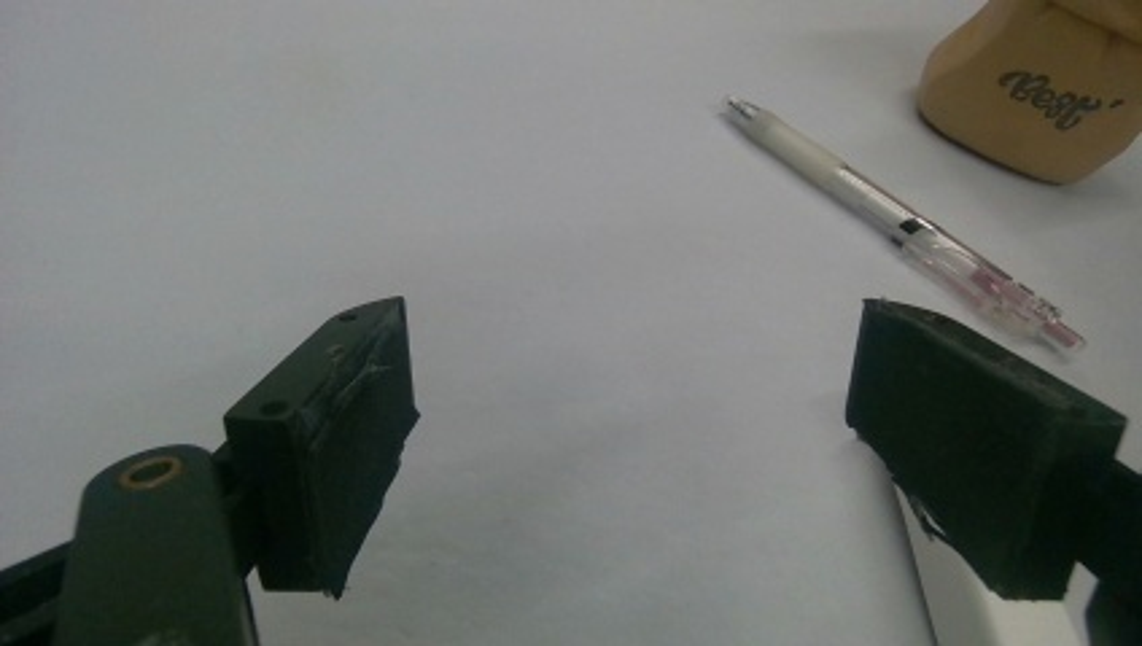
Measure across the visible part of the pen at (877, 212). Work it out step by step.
Actual size: about 14.5 cm
Opposite edges: (728, 109), (1074, 348)
Size in pixels = sqrt((1074 - 728)^2 + (348 - 109)^2) = 421 px
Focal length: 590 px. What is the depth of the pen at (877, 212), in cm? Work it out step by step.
Depth = focal length * actual size / size in pixels = 590 * 14.5 / 421 = 20.3 cm
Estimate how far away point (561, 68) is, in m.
0.244
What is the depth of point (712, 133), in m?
0.234
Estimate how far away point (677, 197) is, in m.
0.207
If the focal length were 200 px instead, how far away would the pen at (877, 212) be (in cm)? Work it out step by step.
Depth = focal length * actual size / size in pixels = 200 * 14.5 / 421 = 6.9 cm
